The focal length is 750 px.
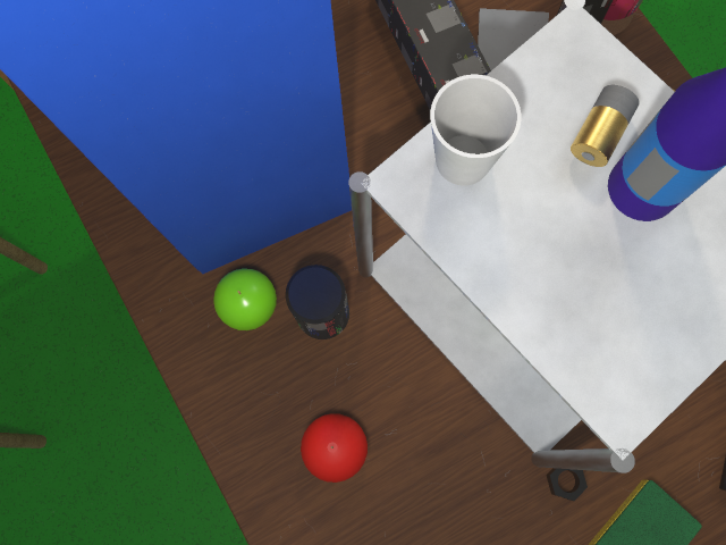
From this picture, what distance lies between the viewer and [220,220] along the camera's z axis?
31.95 inches

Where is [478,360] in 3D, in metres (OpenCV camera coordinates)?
(0.140, 0.107, 0.911)

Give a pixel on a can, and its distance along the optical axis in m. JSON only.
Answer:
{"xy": [318, 301], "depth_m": 0.815}

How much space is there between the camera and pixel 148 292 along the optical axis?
947 millimetres

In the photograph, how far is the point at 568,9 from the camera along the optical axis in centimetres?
67.8

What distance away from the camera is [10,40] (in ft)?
1.402

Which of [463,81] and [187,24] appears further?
[463,81]

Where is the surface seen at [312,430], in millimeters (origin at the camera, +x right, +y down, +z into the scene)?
(-57, 178, 845)

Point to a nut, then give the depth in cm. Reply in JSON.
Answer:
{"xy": [572, 493], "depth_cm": 86.0}

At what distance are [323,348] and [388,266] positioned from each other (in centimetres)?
13.0

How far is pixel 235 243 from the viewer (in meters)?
0.898

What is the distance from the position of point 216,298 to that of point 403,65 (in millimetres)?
405

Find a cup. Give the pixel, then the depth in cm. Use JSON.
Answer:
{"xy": [472, 126], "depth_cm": 63.2}

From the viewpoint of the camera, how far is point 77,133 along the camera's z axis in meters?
0.542

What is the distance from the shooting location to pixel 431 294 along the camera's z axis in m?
0.932

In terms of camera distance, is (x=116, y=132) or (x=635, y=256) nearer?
(x=116, y=132)

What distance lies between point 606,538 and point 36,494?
3.965 ft

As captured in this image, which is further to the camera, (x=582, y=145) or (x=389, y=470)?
(x=389, y=470)

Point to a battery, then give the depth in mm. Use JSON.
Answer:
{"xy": [605, 125], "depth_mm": 615}

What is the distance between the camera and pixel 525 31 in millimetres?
1020

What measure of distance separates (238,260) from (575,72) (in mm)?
480
